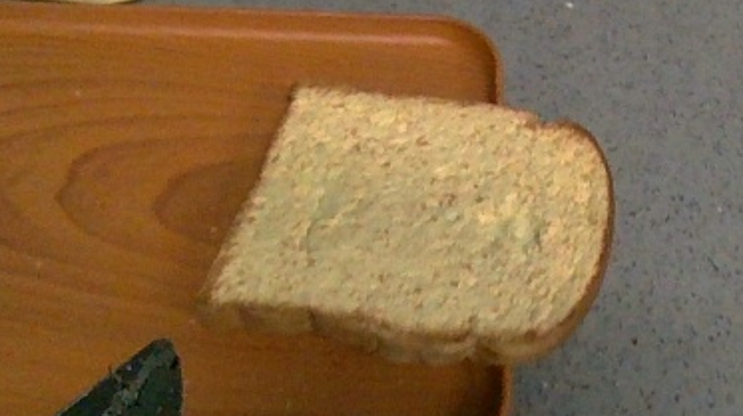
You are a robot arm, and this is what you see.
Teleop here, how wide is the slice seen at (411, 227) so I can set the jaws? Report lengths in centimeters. approx. 13.9 cm
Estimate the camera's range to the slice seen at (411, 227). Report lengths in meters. approx. 0.298 m
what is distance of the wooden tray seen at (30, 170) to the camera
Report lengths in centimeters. approx. 34.2 cm
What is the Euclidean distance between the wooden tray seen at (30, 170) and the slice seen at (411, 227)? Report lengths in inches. approx. 6.9 in
